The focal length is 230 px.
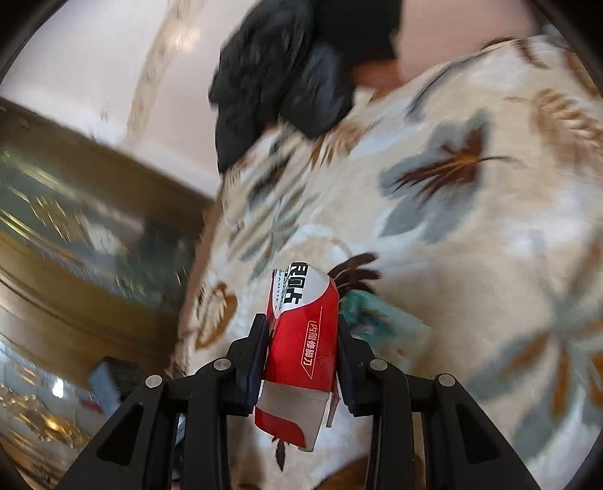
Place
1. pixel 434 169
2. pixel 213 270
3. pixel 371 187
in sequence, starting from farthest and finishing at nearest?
pixel 213 270 → pixel 371 187 → pixel 434 169

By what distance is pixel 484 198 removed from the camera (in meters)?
0.130

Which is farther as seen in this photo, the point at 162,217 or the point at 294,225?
the point at 162,217

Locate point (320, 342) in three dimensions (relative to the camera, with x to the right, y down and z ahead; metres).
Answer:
(0.010, 0.035, 0.095)

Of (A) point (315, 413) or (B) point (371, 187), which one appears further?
(B) point (371, 187)

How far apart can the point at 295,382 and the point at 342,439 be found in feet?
0.372

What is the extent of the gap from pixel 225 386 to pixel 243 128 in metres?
0.527

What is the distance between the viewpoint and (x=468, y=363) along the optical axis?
10.4 cm

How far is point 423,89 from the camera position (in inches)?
8.87

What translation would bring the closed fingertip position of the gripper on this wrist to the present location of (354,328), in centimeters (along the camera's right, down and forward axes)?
(4.7, 2.2, 5.5)

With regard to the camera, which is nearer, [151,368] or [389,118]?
[389,118]

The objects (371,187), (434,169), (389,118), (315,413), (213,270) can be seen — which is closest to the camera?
(315,413)

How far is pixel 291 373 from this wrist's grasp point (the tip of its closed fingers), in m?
0.044

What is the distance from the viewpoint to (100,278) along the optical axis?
66.2cm

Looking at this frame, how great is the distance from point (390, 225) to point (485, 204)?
0.090m

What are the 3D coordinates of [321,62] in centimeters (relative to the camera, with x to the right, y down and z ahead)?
(4.1, -33.5, 28.4)

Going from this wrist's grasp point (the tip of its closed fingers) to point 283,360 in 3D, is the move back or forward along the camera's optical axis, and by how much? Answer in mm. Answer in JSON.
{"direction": "back", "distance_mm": 39}

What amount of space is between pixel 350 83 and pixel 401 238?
322mm

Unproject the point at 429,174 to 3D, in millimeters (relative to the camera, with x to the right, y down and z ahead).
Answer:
(125, -81, 182)

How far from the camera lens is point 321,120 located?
0.340 m

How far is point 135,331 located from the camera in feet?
2.362

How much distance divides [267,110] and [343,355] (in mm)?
457

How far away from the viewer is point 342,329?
10.2 cm

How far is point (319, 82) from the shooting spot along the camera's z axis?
30.4 centimetres

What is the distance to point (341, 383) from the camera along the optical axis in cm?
8.1

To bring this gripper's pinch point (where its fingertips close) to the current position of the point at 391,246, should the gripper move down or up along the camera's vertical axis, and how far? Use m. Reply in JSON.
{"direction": "up", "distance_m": 0.048}
